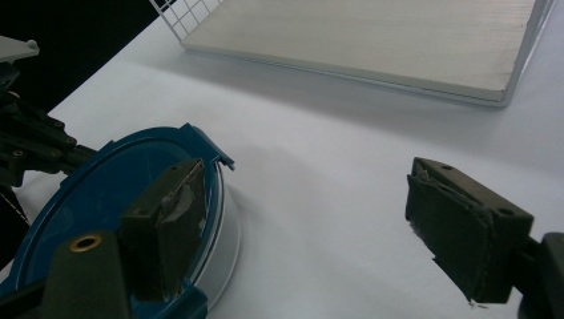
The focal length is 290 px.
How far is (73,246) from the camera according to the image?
0.064 meters

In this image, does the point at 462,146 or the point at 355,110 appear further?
the point at 355,110

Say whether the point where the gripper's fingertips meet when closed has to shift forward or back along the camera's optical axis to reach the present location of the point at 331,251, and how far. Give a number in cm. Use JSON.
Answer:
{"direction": "forward", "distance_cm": 7.3}

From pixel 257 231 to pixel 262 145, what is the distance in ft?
0.265

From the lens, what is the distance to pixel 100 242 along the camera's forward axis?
65 millimetres

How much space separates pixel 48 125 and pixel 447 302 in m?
0.322

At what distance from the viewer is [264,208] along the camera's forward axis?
223 millimetres

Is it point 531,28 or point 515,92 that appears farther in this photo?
point 515,92

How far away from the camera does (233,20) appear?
38.6 centimetres

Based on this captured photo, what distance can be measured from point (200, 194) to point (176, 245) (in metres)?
0.023

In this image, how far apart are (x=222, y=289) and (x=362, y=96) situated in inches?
7.41

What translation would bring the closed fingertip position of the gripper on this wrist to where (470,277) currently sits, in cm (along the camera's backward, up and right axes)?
(4.0, -2.1, 3.9)

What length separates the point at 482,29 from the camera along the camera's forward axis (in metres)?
0.222

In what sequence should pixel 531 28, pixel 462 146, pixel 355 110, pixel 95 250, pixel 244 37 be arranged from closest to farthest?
1. pixel 95 250
2. pixel 531 28
3. pixel 462 146
4. pixel 355 110
5. pixel 244 37

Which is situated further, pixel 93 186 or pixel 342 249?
pixel 93 186

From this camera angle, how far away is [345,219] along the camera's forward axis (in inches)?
7.65

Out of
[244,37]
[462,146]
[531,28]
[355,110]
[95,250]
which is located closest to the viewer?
[95,250]

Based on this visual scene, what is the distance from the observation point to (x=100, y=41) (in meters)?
0.643

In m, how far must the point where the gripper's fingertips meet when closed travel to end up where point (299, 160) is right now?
0.124

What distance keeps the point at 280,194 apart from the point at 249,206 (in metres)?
0.027

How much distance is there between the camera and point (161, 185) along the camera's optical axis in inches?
3.25

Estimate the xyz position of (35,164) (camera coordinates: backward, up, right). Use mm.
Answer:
(-227, -3, -195)

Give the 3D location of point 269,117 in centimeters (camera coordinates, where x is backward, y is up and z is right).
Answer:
(-27.7, 4.1, -1.1)

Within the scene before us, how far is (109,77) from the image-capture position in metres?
0.462

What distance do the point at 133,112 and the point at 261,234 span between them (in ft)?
0.890

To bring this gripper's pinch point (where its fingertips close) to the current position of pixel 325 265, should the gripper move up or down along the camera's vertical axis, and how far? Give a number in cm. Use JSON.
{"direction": "down", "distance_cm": 5.8}

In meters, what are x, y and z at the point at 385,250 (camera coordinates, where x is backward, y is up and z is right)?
(-0.174, -0.055, 0.063)
